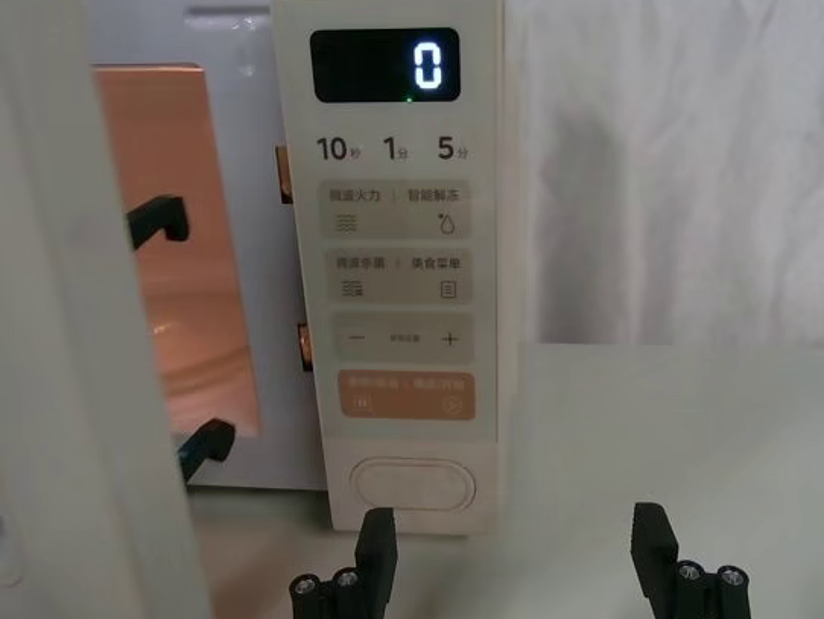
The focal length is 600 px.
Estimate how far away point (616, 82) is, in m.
0.54
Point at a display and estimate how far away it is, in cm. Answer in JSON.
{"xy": [362, 66], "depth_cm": 21.0}
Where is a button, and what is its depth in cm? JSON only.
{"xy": [406, 484], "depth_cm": 27.5}
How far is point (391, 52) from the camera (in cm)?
20.8
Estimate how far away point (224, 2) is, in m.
0.21
